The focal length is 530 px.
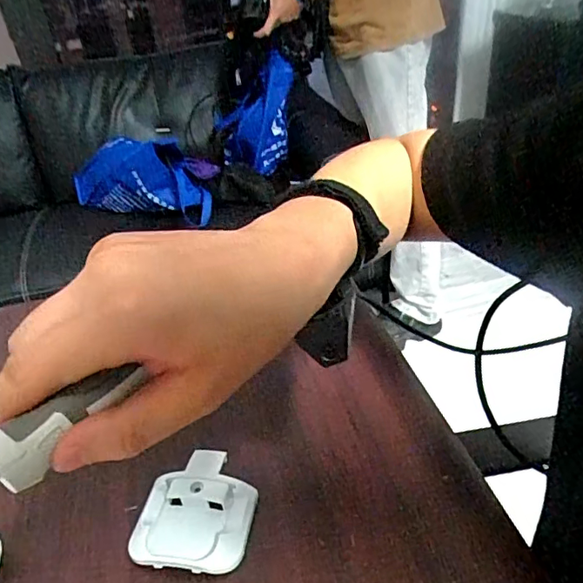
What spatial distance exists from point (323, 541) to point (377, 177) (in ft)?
0.855

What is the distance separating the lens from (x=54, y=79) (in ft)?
5.527

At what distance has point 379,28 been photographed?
46.78 inches

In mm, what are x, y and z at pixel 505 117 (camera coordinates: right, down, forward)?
(637, -520, 1575)

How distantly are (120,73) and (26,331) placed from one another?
57.42 inches

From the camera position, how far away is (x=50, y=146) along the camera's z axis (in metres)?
1.816

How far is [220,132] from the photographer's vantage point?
1.594 meters

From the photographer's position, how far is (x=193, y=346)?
7.44 inches

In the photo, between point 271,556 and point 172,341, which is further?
point 271,556

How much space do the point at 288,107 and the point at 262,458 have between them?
4.169ft

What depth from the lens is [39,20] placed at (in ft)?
5.734

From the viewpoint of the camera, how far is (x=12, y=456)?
0.562 ft

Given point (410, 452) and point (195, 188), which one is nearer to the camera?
point (410, 452)

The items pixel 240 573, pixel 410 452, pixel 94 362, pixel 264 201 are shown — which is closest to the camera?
pixel 94 362

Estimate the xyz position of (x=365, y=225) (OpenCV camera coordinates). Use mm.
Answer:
(41, -37, 294)

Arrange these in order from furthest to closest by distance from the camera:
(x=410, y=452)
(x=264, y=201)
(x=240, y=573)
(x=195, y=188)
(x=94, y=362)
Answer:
(x=264, y=201)
(x=195, y=188)
(x=410, y=452)
(x=240, y=573)
(x=94, y=362)

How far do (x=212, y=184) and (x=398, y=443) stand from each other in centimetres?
124.9

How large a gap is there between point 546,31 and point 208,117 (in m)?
1.036

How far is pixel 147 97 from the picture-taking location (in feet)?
5.294

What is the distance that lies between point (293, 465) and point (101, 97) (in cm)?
156.7

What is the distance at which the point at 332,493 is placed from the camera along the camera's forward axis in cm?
35.9

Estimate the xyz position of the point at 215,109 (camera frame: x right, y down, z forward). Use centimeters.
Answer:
(-24.0, -57.6, 166.7)
